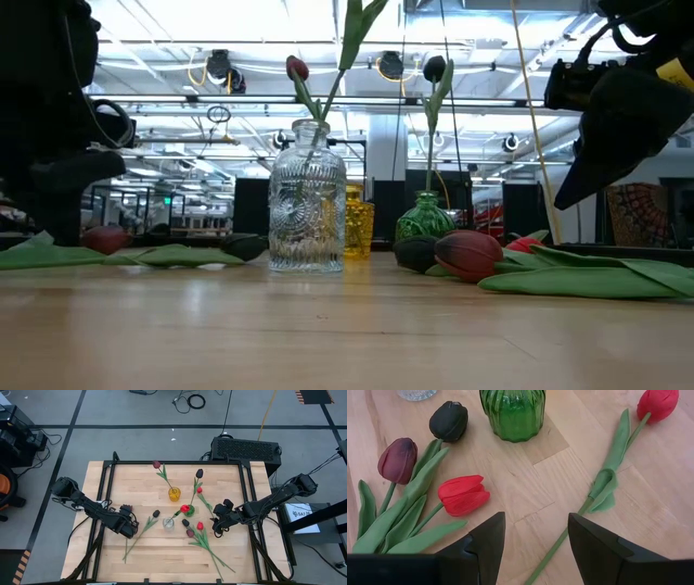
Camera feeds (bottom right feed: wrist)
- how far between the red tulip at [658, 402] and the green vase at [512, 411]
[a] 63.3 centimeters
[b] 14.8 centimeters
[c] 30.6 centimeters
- b
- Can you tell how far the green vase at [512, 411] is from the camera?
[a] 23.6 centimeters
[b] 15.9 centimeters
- b
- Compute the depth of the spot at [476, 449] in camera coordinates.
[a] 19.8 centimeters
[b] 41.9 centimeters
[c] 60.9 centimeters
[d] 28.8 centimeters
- a
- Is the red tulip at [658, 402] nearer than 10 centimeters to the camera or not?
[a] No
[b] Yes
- a
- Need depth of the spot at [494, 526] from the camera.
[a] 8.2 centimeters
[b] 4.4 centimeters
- a
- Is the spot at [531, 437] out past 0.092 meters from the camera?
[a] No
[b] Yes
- b
